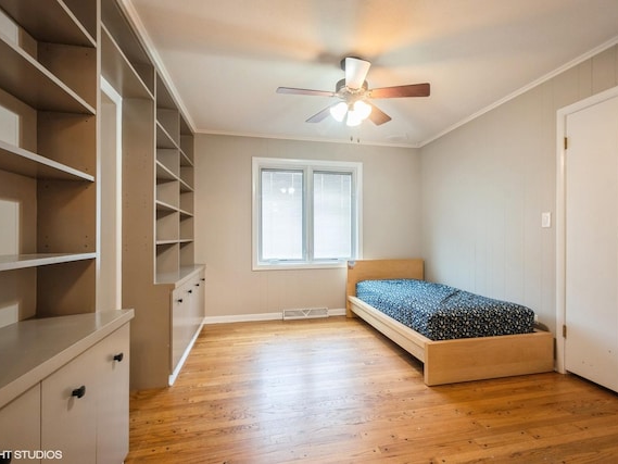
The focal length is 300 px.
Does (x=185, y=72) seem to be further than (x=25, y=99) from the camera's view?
Yes

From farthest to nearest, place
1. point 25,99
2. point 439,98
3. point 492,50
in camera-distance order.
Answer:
point 439,98
point 492,50
point 25,99

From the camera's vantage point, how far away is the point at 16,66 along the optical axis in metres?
1.08

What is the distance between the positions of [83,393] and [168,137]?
86.1 inches

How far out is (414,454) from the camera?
5.10ft

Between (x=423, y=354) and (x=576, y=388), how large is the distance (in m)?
1.13

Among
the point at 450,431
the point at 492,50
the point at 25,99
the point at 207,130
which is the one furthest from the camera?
the point at 207,130

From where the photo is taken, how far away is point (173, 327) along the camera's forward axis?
2344 mm

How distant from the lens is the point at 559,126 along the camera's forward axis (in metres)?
2.39

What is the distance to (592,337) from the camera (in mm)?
2179

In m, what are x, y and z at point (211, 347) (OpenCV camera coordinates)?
(-0.99, 1.17, 3.09)

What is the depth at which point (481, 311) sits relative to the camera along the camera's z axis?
7.95 ft

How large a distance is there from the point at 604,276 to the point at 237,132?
3922mm

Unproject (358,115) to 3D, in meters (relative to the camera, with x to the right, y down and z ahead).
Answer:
(0.42, -0.97, 2.49)

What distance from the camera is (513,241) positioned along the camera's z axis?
284cm

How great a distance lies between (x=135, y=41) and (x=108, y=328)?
1.80 m

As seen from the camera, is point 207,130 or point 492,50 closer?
point 492,50

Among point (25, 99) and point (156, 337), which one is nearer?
point (25, 99)

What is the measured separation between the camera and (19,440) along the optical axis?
0.81 m

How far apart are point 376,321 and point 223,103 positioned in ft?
9.18

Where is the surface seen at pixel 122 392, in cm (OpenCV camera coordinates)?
(-85, 74, 141)

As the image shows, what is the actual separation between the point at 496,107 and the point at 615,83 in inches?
40.6

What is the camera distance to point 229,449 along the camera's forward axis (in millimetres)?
1626
